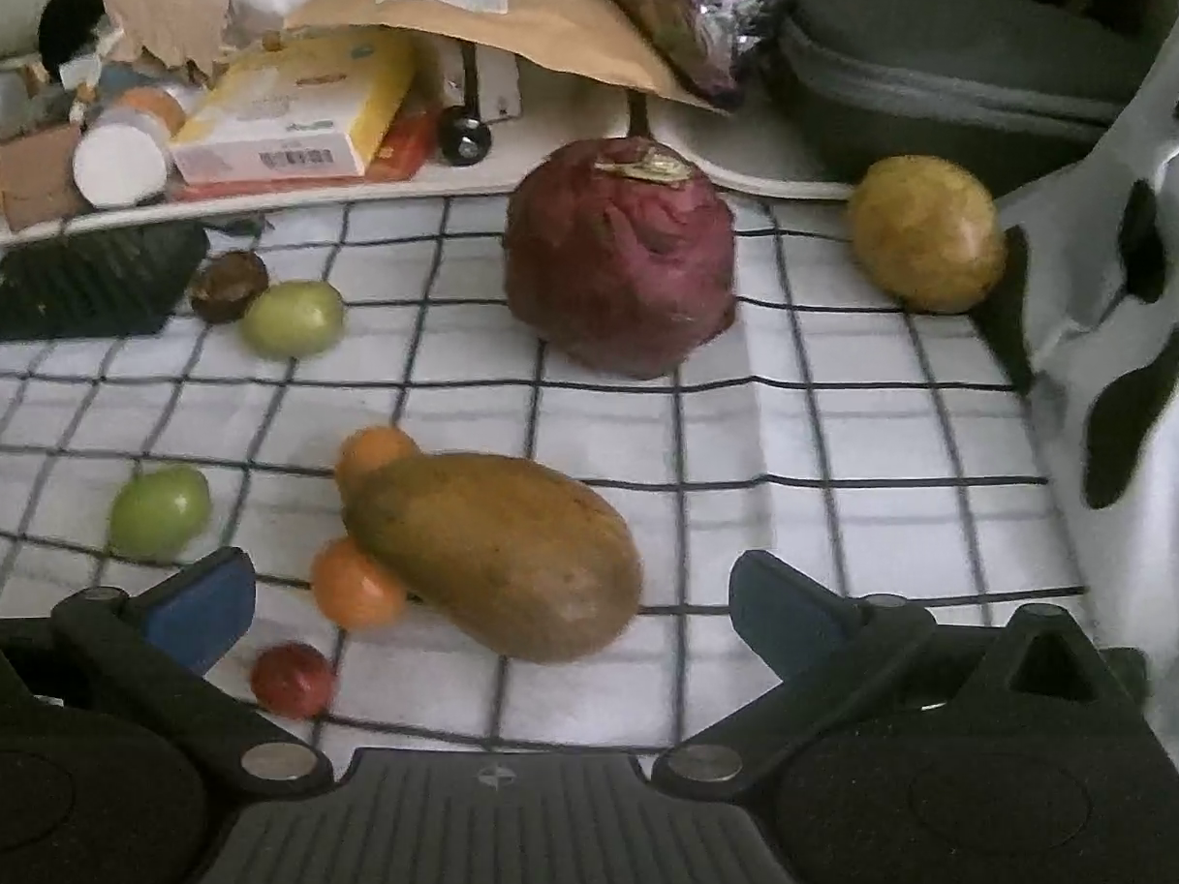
Question: In this photo, which way should my eyes move to go from the brown oval fruit at pixel <511, 546> to the green fruit at pixel <162, 507>, left or right?
Answer: left

Question: To bring the green fruit at pixel <162, 507> into the middle of the view after focusing on the brown oval fruit at pixel <511, 546>, should I tell the operator to pan left or right?
Answer: left

Question: Placing ten identical items end to end, which would make the longer row: ten of the small red fruit at pixel <291, 678> or the brown oval fruit at pixel <511, 546>?
Answer: the brown oval fruit

Question: If air were blown at the small red fruit at pixel <291, 678> from the outside inward toward the photo's middle, which way would the small red fruit at pixel <291, 678> be pushed, left or right?
Answer: right

Question: Which would be harder to squeeze onto a nearly full shelf, the brown oval fruit at pixel <511, 546> or the small red fruit at pixel <291, 678>?
Answer: the brown oval fruit

